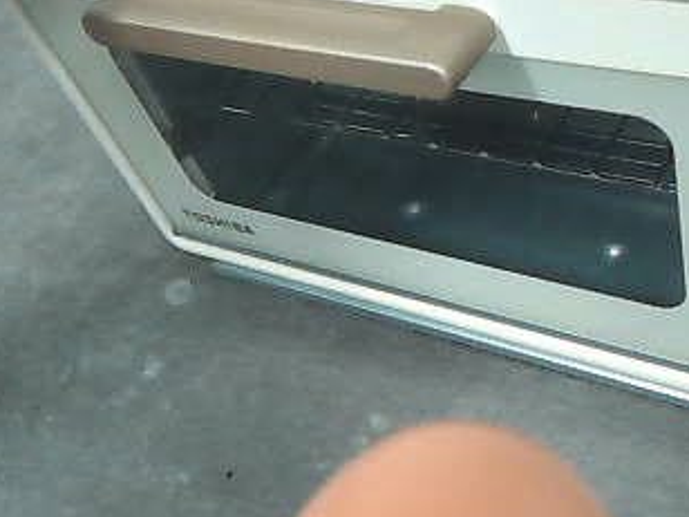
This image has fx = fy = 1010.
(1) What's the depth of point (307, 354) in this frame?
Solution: approx. 18.5in
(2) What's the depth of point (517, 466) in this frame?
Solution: approx. 4.1in
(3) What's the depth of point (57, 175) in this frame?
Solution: approx. 24.4in
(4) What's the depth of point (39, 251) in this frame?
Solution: approx. 22.8in
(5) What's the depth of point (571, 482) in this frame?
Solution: approx. 4.2in
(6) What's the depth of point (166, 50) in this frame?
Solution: approx. 13.4in
